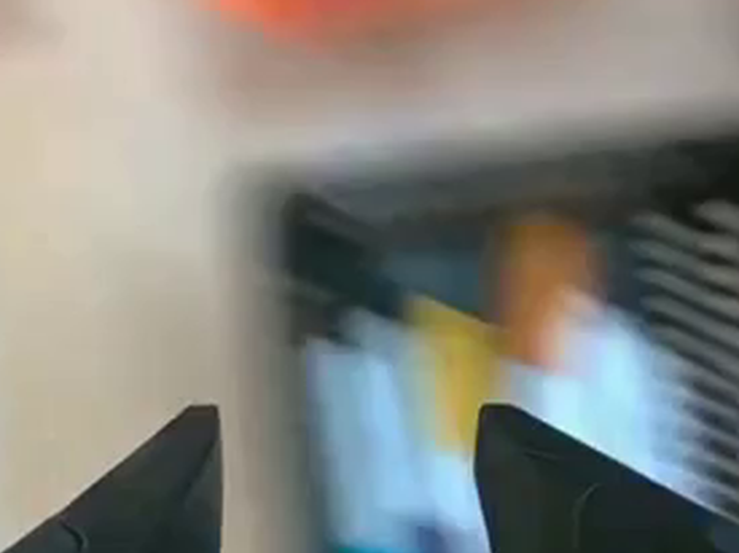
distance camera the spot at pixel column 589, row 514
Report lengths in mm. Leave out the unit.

79

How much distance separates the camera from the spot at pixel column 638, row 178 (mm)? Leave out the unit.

207

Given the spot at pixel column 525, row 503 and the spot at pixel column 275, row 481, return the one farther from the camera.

spot at pixel column 275, row 481

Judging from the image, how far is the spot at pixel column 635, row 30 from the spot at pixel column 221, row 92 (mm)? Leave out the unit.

108

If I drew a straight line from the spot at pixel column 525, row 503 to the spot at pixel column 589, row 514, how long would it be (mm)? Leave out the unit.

14

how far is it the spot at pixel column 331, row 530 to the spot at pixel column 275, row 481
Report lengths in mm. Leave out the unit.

20

